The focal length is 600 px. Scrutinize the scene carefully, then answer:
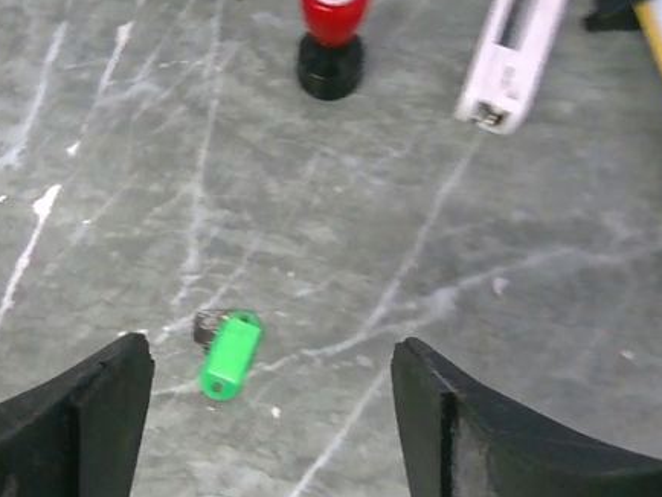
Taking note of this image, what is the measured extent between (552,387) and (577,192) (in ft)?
0.37

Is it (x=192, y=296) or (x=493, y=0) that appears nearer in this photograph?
(x=192, y=296)

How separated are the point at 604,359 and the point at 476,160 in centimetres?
13.0

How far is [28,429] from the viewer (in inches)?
3.36

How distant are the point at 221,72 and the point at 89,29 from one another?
0.298 ft

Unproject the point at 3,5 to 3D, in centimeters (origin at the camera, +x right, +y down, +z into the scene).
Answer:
(-21.0, -15.6, 37.7)

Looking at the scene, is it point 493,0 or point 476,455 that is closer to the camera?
point 476,455

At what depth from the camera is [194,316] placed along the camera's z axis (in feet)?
1.06

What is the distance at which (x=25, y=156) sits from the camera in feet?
1.14

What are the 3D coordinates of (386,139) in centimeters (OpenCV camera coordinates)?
(3.2, -6.4, 35.9)

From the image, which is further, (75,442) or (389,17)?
(389,17)

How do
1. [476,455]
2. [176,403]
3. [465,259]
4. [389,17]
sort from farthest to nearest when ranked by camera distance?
[389,17] > [465,259] > [176,403] > [476,455]

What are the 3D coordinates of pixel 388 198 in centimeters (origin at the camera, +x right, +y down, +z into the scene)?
(3.2, -2.8, 34.8)

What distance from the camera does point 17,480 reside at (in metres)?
0.07

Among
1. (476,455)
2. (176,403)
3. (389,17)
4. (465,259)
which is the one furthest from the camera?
(389,17)

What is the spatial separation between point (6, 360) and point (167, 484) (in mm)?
110

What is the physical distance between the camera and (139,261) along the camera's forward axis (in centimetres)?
33.0

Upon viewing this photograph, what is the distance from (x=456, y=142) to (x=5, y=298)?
0.894ft

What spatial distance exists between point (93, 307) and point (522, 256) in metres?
0.24

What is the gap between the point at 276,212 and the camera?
343 millimetres

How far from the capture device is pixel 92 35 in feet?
1.22

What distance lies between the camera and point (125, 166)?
0.35 m

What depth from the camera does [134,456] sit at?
0.13 metres
